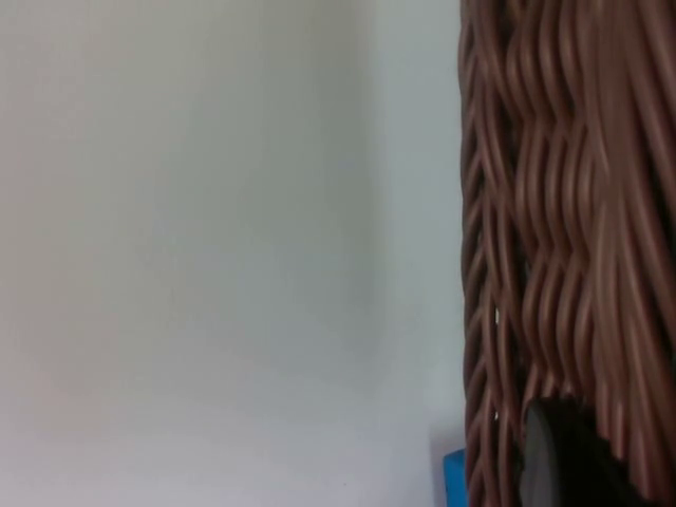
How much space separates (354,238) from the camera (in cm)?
36.7

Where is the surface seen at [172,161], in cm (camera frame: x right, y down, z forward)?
(-8.1, -5.0, 31.0)

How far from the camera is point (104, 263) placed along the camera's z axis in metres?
0.296

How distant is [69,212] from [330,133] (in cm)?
14.1

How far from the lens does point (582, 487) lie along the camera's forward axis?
0.112 meters

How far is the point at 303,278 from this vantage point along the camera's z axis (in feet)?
1.150

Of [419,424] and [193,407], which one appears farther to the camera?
[419,424]

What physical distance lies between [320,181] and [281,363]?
0.332ft

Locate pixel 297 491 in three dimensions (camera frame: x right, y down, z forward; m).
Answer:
(-0.024, 0.123, 0.354)

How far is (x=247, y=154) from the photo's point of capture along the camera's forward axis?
33.0 cm

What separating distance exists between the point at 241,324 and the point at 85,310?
0.248ft

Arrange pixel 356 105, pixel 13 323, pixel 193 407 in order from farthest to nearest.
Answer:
pixel 356 105 > pixel 193 407 > pixel 13 323

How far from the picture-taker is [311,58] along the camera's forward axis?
348mm

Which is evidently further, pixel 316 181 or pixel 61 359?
pixel 316 181

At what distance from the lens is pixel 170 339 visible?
1.027 feet

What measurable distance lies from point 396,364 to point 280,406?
0.078m

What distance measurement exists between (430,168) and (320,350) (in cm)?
13.0

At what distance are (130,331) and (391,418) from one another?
16.4 centimetres

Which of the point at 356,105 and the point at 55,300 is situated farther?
the point at 356,105

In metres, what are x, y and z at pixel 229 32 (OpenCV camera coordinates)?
(-0.056, -0.115, 0.323)

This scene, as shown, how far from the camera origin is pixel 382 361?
381 millimetres

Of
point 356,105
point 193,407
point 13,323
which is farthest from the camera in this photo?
point 356,105

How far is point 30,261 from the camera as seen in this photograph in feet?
0.919
